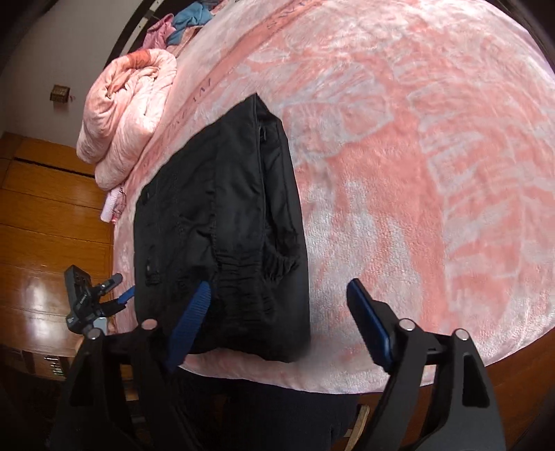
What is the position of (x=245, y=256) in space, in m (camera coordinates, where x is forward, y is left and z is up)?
(0.122, 0.019, -0.017)

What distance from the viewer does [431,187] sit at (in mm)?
108

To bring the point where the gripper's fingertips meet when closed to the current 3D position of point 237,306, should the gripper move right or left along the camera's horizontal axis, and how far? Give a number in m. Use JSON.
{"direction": "left", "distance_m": 0.026}

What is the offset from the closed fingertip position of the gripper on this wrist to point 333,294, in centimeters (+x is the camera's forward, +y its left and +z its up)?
(0.9, -3.7, -1.0)

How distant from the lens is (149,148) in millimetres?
635

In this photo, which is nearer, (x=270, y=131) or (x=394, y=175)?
(x=394, y=175)

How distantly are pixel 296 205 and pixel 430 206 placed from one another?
8.8 cm

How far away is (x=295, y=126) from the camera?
0.191 m

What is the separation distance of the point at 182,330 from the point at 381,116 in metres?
0.185

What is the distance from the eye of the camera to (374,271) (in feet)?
0.407

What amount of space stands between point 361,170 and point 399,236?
0.055 m

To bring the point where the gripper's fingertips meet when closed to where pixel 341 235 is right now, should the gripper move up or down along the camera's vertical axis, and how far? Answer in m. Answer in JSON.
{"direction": "up", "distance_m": 0.031}

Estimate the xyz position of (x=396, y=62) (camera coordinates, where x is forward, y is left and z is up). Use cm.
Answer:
(12.8, -10.8, 15.1)

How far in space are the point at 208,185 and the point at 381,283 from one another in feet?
0.428

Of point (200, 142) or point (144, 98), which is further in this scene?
point (144, 98)

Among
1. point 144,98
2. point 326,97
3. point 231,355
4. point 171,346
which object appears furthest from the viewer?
point 144,98

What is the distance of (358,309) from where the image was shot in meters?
0.092

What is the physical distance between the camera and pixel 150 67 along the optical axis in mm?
614

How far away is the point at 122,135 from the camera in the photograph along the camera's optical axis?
59.8 centimetres

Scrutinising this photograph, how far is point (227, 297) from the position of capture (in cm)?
12.2

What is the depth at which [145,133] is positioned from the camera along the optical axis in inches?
23.87

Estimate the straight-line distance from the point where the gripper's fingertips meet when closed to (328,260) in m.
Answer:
0.041

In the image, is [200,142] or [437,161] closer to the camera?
[437,161]

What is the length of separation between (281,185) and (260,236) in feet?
0.117

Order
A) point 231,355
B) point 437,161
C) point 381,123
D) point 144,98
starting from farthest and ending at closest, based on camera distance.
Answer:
point 144,98 → point 231,355 → point 381,123 → point 437,161

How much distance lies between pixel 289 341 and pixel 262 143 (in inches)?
5.29

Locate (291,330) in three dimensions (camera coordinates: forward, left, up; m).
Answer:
(0.118, -0.008, -0.062)
